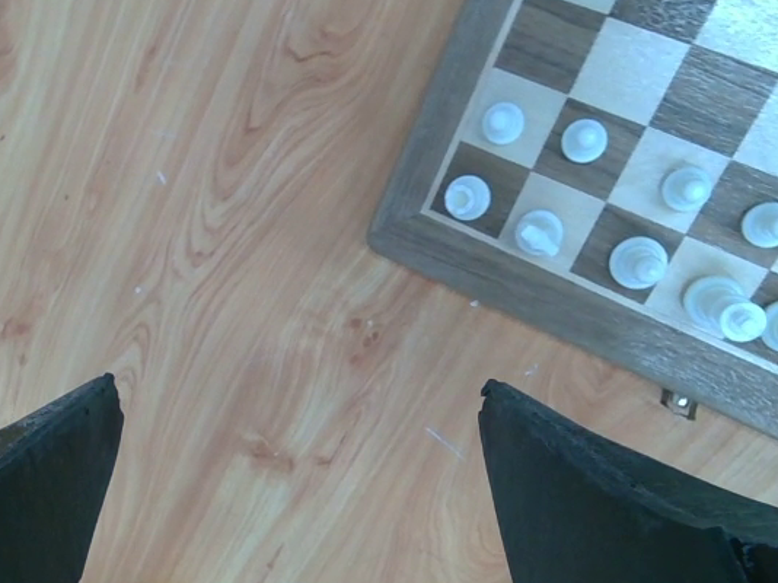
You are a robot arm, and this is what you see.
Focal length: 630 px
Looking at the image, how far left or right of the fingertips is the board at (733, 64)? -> 151 mm right, more or less.
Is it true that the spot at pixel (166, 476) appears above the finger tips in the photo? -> No.
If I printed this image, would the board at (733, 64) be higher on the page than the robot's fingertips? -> Yes.
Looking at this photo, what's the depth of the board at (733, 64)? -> 218 mm or so.
